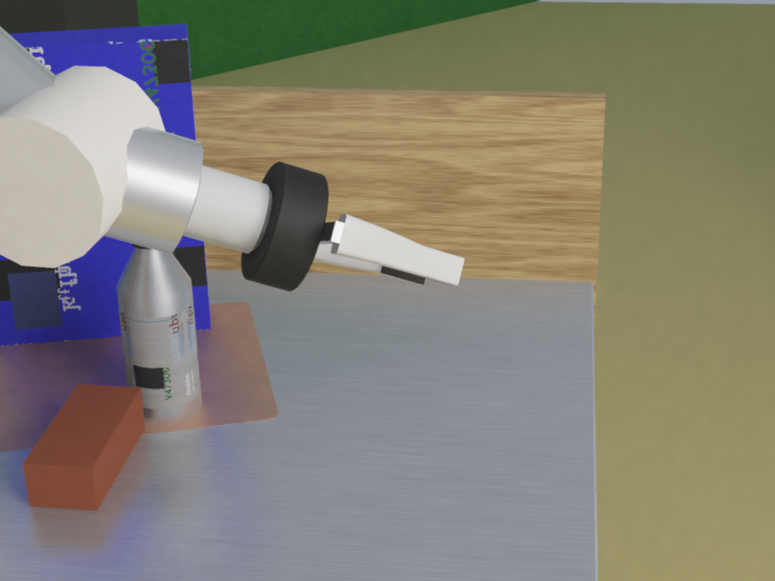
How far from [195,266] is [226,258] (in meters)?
0.40

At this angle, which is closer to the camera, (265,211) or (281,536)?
(265,211)

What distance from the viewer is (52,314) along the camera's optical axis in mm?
1353

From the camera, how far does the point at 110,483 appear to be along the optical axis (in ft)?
3.73

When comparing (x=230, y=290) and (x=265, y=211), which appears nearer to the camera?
(x=265, y=211)

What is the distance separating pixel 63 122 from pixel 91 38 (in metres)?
0.54

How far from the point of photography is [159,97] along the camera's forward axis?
1278mm

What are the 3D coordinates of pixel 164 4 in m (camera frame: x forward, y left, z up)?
(4.584, 0.710, 0.913)

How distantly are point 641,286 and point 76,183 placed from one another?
8.534ft

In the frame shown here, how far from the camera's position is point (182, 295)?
118.6cm

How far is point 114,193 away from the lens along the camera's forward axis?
77.1cm

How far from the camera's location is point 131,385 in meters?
1.22

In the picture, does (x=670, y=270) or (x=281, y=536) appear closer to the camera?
(x=281, y=536)

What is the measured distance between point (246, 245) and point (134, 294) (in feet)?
1.21

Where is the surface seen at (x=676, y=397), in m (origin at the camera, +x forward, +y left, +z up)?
(2.794, -0.562, -0.208)

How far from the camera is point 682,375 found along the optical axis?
287.2cm

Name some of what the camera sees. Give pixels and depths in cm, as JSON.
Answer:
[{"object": "bottle", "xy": [160, 335], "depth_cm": 118.8}]

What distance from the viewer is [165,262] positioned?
1180 mm
